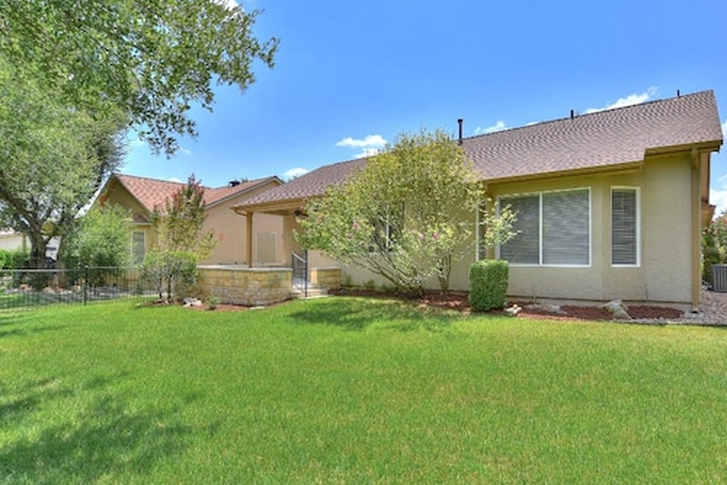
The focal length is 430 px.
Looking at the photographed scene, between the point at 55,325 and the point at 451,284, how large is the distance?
986cm

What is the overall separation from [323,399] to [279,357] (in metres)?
1.97

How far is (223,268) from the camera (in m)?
12.9

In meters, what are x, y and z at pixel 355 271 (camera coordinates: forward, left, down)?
(14.16, 0.27, 0.98)

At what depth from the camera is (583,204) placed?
1042 cm

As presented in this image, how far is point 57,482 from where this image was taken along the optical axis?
3.00 meters

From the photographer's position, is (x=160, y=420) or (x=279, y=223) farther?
(x=279, y=223)

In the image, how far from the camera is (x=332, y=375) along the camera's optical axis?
5.50m

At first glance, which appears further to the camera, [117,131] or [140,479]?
[117,131]

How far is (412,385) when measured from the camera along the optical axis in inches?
200

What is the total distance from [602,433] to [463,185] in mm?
7637

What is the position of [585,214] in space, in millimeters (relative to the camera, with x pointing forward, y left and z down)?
(10388, -5313, -644)

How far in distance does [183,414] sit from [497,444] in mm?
2998

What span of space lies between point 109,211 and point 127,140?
6223 millimetres

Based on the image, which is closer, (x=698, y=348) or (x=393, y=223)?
(x=698, y=348)

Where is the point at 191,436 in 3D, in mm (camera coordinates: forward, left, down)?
(3722, 1523, 1712)

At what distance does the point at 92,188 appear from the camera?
21873 millimetres

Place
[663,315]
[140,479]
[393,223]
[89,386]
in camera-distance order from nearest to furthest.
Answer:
[140,479] < [89,386] < [663,315] < [393,223]

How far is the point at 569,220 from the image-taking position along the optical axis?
10592 millimetres

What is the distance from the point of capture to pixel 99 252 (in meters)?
18.6

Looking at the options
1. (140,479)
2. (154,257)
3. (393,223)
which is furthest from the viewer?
(154,257)

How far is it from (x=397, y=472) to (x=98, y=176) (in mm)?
25940

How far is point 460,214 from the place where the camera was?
12.0 m
